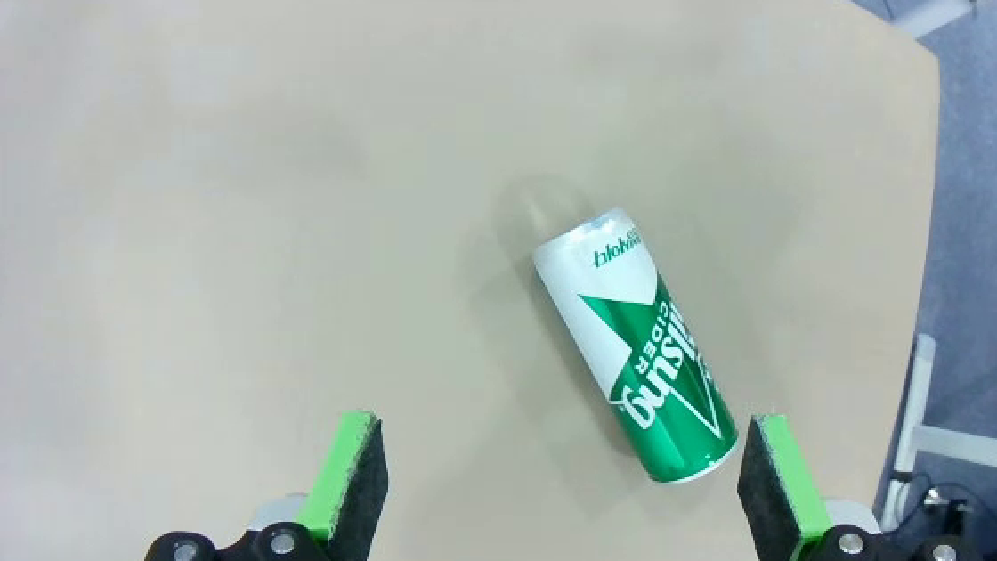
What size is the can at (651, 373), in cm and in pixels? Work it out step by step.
Physical span ≈ 13.2 cm
Opposite edges: (576, 229), (703, 472)
Apparent span = √((703 − 576)² + (472 − 229)²) = 274 px
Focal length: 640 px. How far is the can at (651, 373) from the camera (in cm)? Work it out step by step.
Distance from the camera = focal length × physical span ÷ apparent span = 640 × 13.2 ÷ 274 = 30.8 cm
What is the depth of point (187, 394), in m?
0.283
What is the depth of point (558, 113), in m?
0.344
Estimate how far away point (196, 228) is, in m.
0.290
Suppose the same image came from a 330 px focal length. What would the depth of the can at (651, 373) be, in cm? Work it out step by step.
Distance from the camera = focal length × physical span ÷ apparent span = 330 × 13.2 ÷ 274 = 15.9 cm
